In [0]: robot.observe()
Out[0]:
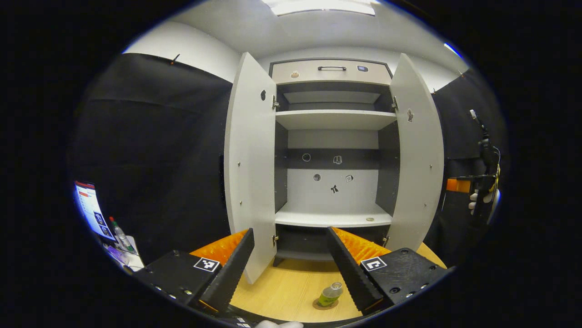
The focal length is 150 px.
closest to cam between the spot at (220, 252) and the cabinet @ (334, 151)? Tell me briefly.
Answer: The spot at (220, 252) is in front.
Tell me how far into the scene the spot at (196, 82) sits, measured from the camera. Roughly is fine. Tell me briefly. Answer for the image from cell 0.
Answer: Roughly 639 millimetres.
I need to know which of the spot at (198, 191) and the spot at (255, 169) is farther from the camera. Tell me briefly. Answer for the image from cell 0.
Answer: The spot at (198, 191), I'd say.
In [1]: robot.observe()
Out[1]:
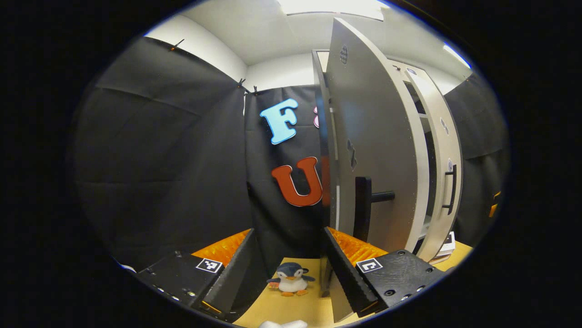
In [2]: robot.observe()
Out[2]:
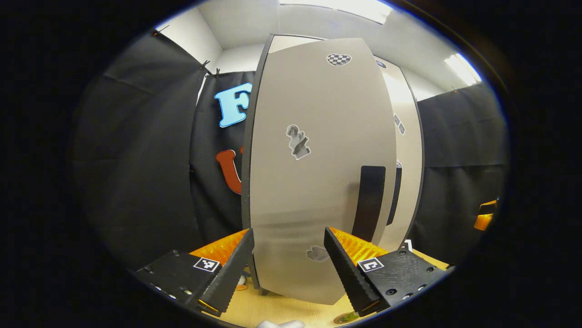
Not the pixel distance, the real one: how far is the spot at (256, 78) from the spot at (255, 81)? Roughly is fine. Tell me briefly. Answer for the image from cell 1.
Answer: About 71 millimetres, straight-line.
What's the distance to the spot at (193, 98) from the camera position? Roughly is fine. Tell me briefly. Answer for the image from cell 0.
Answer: 676 millimetres.
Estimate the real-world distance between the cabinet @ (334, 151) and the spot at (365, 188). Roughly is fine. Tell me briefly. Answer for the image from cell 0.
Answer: ~276 millimetres
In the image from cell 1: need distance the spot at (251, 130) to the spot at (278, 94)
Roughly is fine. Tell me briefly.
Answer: roughly 384 millimetres
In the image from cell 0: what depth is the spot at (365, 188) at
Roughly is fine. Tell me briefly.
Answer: About 688 millimetres.
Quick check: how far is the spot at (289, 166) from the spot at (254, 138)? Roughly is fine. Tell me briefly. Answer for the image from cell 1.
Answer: They're about 326 millimetres apart.
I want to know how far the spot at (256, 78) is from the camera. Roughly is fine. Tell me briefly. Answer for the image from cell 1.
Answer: It's roughly 1376 millimetres from the lens.
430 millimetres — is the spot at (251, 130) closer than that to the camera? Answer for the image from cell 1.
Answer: No
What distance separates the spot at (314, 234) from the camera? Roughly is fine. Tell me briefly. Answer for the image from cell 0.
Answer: About 725 millimetres.
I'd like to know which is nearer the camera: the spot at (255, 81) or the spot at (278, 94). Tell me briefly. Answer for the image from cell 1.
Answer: Going with the spot at (278, 94).
